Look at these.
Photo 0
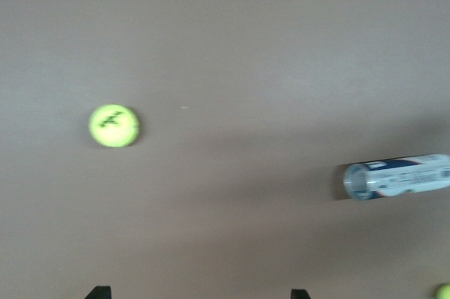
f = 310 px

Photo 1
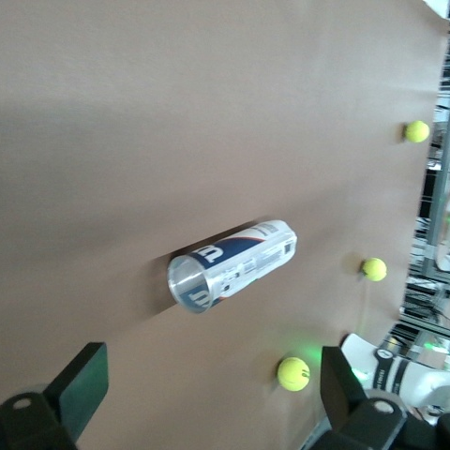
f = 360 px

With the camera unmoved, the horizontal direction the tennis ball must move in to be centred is left.
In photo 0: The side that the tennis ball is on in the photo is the left.
